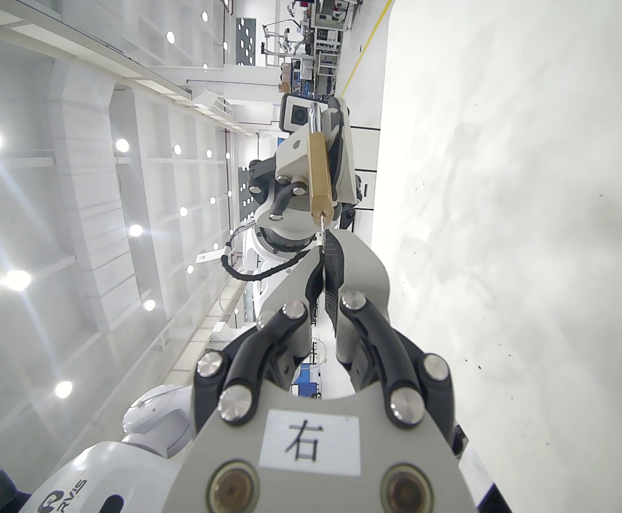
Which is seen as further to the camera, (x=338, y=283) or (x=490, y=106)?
(x=490, y=106)

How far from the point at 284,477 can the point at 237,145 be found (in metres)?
7.74

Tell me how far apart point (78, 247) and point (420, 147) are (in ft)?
16.04

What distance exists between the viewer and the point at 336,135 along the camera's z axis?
7.26 inches

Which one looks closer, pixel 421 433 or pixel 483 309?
pixel 421 433

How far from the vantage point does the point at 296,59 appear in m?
5.86

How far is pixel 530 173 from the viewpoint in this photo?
0.605ft

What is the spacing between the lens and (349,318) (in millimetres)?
91

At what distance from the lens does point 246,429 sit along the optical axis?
0.202 ft

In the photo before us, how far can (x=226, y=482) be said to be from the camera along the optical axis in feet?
0.17

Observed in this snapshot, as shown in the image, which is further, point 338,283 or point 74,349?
point 74,349

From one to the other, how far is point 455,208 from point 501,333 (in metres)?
0.14

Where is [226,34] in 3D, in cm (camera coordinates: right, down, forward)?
(-249.2, -565.4, 594.7)

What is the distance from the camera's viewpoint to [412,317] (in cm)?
37.9

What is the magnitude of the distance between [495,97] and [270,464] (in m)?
0.31

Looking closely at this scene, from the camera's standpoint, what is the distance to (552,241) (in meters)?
0.17

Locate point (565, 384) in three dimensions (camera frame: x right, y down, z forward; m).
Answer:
(0.180, 0.104, 0.153)

